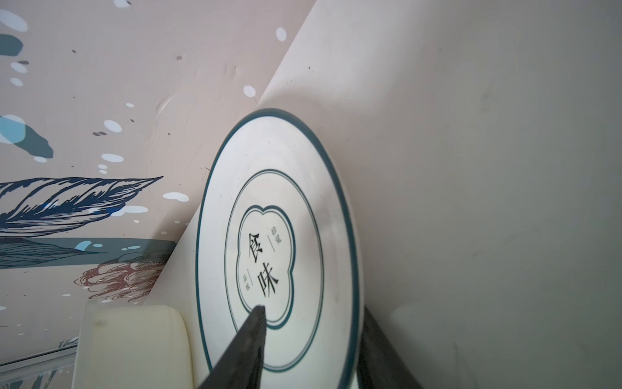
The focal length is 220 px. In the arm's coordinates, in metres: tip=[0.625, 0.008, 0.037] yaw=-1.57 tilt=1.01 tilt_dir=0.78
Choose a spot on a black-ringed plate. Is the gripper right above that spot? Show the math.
Black-ringed plate: pixel (279, 236)
Where the gripper would land: (332, 309)
Error right in the image ≈ -0.043 m
Error up in the image ≈ 0.031 m
Image right, in the arm's axes = (cos(yaw), sin(yaw)) = (cos(-1.57), sin(-1.57)) = (0.001, -1.000)
Image up, in the arm's axes = (-sin(yaw), cos(yaw)) = (1.000, 0.001)
Move = error right * image right + error up * image up = -0.043 * (0.001, -1.000) + 0.031 * (1.000, 0.001) = (0.031, 0.043) m
Goal = tip + move = (0.625, 0.008) + (0.031, 0.043) = (0.656, 0.051) m
Distance to move = sqrt(0.031^2 + 0.043^2) = 0.053 m
Lined up (within 0.02 m)? 0.053 >= 0.02, so no
